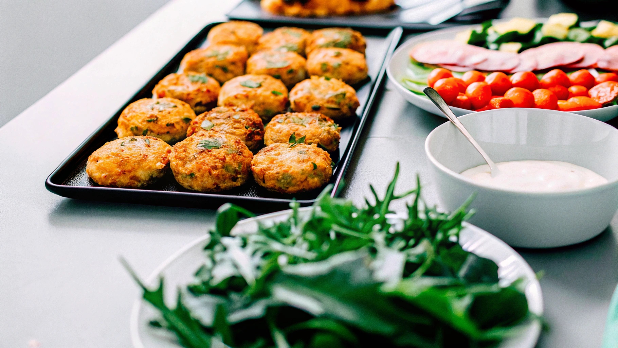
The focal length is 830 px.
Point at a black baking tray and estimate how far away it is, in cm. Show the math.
Pixel: (243, 194)
Opposite edges: (50, 190), (379, 91)
Apparent size = √((379 − 50)² + (190 − 91)²) = 344 px
Real size ≈ 29.2 cm
Depth = focal length × real size ÷ apparent size = 830 × 29.2 ÷ 344 = 70.5 cm
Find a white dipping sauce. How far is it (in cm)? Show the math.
Pixel: (536, 177)
Opposite edges: (461, 173), (607, 180)
Apparent size = √((607 − 461)² + (180 − 173)²) = 146 px
Real size ≈ 10.7 cm
Depth = focal length × real size ÷ apparent size = 830 × 10.7 ÷ 146 = 60.8 cm
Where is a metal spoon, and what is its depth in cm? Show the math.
Pixel: (459, 126)
Opposite edges: (426, 87), (498, 174)
Apparent size = √((498 − 426)² + (174 − 87)²) = 113 px
Real size ≈ 9.1 cm
Depth = focal length × real size ÷ apparent size = 830 × 9.1 ÷ 113 = 66.8 cm
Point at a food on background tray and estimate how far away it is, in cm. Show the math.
Pixel: (129, 162)
Opposite edges: (86, 170), (169, 154)
Apparent size = √((169 − 86)² + (170 − 154)²) = 85 px
Real size ≈ 7.1 cm
Depth = focal length × real size ÷ apparent size = 830 × 7.1 ÷ 85 = 69.3 cm
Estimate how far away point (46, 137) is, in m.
0.798
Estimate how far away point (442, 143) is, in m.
0.636
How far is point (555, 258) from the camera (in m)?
0.597
